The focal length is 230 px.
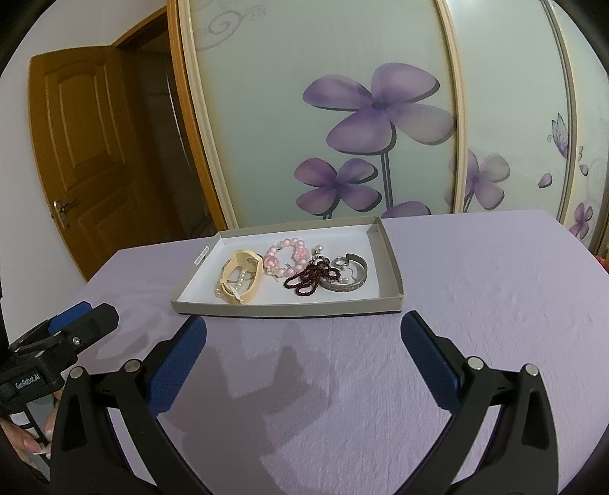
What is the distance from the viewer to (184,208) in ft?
6.66

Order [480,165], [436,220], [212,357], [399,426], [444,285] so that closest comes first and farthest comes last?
[399,426] → [212,357] → [444,285] → [436,220] → [480,165]

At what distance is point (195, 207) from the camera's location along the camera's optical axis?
7.464ft

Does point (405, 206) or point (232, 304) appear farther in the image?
point (405, 206)

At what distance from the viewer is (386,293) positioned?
26.6 centimetres

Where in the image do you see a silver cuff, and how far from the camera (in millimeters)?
[348,280], 302 millimeters

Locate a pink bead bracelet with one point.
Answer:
(286, 255)

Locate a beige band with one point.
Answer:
(244, 276)

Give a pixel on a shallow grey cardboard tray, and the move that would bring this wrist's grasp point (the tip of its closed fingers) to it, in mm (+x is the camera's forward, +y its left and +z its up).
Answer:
[289, 309], offset (123, 16, -32)

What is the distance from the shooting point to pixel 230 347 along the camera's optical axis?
0.24 m

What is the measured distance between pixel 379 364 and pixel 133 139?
1.96 metres

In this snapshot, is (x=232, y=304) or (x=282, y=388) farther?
(x=232, y=304)

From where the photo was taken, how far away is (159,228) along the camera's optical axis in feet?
5.27

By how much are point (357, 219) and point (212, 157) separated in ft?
1.83

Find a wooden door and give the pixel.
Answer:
(88, 160)

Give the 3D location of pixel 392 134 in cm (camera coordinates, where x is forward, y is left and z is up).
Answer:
(62.2, -27.4, 34.4)

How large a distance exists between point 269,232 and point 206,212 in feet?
7.75

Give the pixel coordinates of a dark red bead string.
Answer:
(310, 278)

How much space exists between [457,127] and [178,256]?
86.6 cm

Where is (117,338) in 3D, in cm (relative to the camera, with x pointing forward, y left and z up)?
(25.9, 28.9, -14.1)

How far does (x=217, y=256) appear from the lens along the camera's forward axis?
0.41 metres

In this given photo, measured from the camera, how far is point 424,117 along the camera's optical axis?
574 millimetres

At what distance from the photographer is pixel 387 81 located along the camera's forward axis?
529mm
